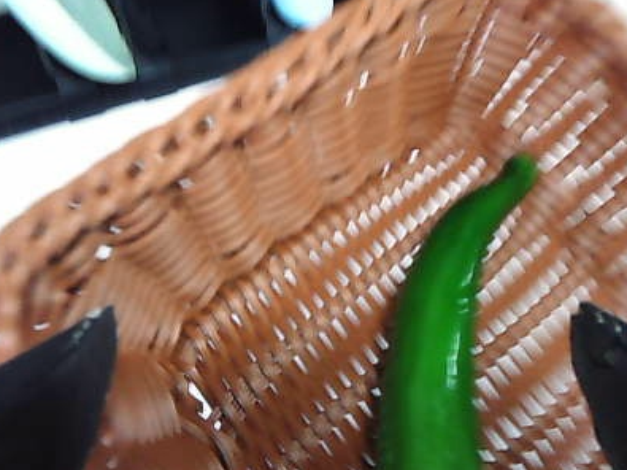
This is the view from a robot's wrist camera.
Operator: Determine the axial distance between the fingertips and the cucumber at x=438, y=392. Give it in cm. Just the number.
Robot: 9.5
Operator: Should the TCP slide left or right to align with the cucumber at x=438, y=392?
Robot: right
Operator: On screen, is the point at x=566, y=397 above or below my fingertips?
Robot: below
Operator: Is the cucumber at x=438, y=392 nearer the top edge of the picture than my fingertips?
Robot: no
